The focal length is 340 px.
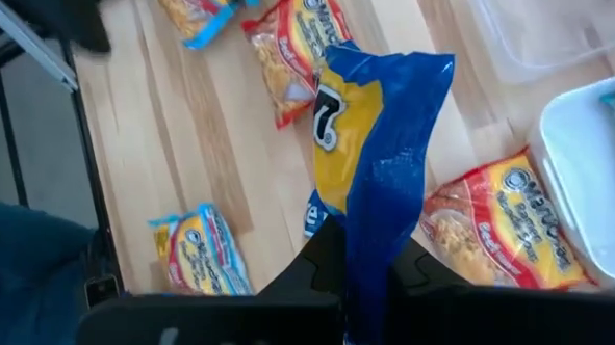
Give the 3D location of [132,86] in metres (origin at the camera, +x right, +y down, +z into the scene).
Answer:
(-0.256, -0.126, 0.495)

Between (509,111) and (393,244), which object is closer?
(393,244)

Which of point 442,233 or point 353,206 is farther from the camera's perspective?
point 442,233

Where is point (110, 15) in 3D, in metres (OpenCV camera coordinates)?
(-0.302, -0.242, 0.516)

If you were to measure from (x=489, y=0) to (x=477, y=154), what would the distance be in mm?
156

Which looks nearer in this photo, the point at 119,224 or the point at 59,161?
the point at 119,224

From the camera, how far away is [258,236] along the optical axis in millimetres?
415

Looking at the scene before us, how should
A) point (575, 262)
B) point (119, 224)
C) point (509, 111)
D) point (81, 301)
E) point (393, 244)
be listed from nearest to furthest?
point (393, 244) < point (575, 262) < point (509, 111) < point (81, 301) < point (119, 224)

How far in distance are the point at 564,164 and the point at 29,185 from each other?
2307 mm

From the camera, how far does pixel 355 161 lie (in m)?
0.071

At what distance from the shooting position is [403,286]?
6.2 cm

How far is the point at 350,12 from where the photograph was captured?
0.381 meters

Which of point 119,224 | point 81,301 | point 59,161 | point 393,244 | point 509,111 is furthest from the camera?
point 59,161

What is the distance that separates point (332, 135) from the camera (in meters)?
0.081

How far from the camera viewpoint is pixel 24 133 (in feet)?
6.091

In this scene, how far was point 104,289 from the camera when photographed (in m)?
0.459

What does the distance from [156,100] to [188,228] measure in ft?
0.678

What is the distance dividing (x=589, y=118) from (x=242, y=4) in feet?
1.309

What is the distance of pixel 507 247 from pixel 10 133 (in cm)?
245.5

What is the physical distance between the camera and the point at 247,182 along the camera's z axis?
423 mm

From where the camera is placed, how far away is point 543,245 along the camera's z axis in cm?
28.3

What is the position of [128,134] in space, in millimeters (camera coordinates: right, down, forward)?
(-261, -56, 494)

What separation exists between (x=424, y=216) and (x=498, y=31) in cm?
19.9
